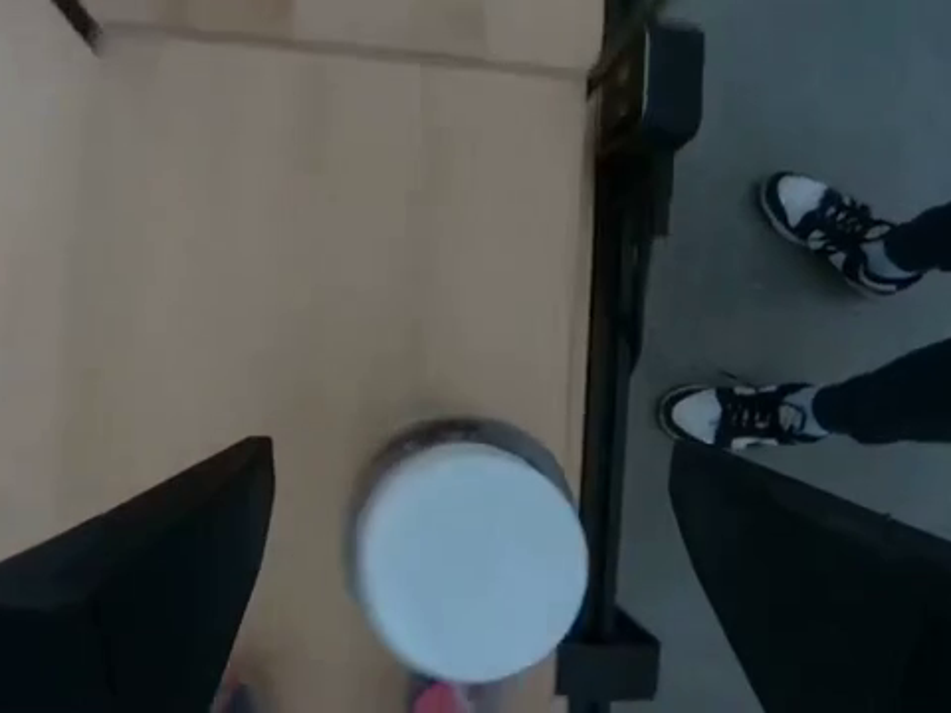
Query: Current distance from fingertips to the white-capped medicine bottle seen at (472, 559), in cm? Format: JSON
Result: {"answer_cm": 4.3}
